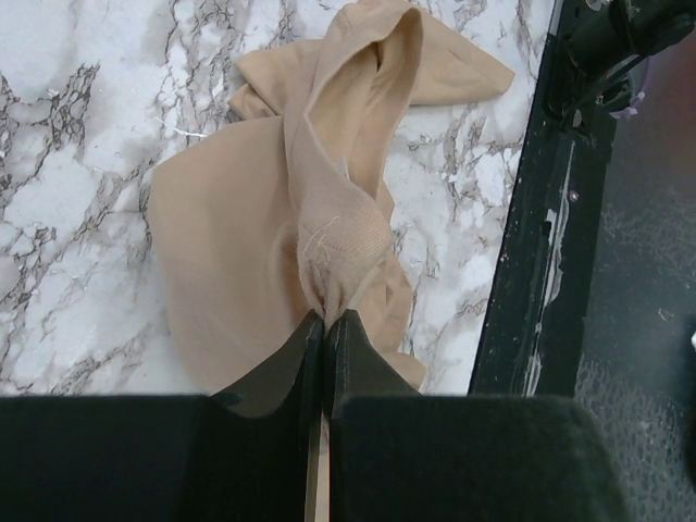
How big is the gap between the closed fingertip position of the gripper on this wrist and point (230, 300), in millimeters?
131

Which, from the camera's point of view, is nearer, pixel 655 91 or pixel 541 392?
pixel 541 392

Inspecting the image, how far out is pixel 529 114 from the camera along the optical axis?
18.68 inches

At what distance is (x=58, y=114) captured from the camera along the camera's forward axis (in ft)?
0.946

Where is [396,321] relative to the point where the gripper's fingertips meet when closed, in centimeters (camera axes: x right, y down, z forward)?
(4.2, 2.4, 18.6)

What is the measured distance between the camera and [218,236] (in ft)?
0.882

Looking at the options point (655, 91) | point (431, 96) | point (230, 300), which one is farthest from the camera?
point (655, 91)

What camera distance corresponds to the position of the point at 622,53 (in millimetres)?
461

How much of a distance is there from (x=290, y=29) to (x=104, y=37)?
0.481 feet

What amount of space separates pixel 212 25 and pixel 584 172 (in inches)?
16.62

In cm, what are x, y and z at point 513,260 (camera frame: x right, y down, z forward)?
(16.5, -0.6, 43.4)

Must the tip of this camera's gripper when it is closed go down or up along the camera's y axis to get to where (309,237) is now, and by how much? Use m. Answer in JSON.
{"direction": "up", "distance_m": 0.028}

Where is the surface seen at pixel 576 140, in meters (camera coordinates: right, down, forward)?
(0.264, -0.148, 0.496)

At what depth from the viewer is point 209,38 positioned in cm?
33.9

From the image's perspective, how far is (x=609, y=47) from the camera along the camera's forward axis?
0.463m

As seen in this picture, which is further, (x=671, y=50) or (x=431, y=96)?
(x=671, y=50)

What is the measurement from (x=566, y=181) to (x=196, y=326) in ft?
1.387

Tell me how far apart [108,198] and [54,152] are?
44 millimetres

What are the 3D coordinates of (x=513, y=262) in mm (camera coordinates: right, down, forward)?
(165, -4, 433)

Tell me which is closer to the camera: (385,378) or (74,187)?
(385,378)

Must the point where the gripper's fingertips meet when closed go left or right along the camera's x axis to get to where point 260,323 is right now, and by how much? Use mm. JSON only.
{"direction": "left", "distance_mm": 47}

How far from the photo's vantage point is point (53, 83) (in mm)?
290

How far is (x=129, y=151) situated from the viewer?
30.3cm

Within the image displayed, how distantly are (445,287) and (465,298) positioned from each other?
2.5 centimetres

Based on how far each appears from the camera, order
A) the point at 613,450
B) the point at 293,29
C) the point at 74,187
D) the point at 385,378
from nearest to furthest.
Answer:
the point at 385,378 → the point at 74,187 → the point at 293,29 → the point at 613,450

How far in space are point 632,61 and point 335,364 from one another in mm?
547

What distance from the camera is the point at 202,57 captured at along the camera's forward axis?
0.335 meters
